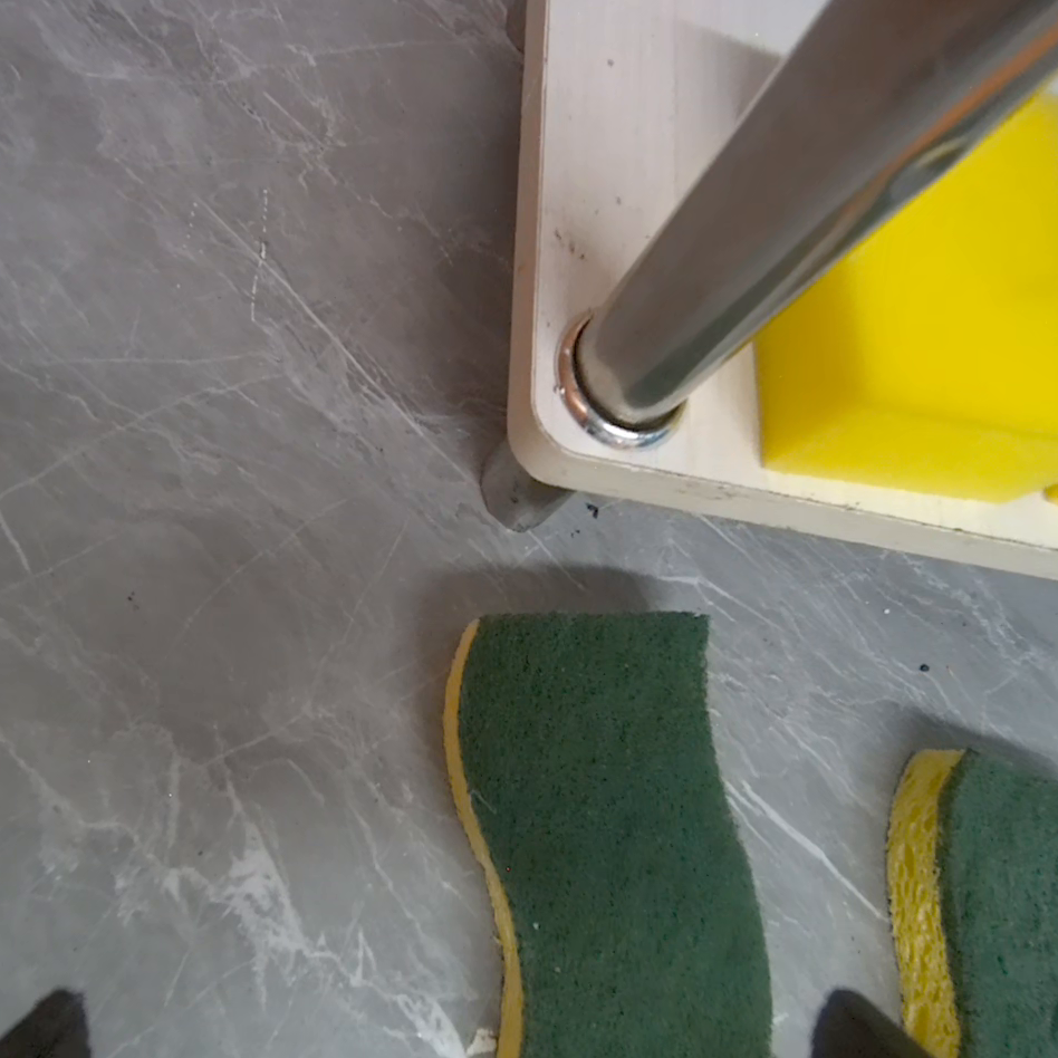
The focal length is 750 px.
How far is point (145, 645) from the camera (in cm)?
18.8
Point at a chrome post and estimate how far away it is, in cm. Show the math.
Location: (858, 185)
Edges: (781, 67), (904, 205)
Apparent size = sqrt((904 - 781)^2 + (205 - 67)^2) = 185 px
Actual size: about 2.4 cm
Distance = focal length * actual size / apparent size = 750 * 2.4 / 185 = 9.7 cm
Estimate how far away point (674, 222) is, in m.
0.12
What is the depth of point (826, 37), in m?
0.09
